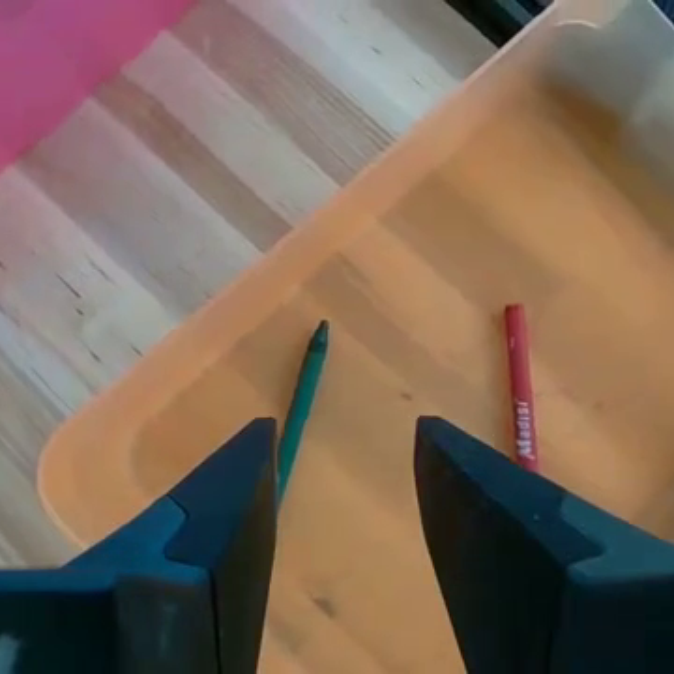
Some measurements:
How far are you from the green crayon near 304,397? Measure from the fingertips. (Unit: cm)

13.6 cm

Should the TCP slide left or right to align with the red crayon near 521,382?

right

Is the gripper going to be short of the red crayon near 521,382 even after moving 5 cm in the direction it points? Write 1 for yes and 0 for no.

1

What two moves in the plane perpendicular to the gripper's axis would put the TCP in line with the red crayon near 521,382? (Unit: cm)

right 8.2 cm, down 4.9 cm

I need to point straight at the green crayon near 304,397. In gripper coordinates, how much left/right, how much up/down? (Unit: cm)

left 0.7 cm, down 5.2 cm

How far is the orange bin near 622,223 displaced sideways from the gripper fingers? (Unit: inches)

right 5.2 in

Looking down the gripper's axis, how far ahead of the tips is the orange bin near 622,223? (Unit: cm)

17.0 cm

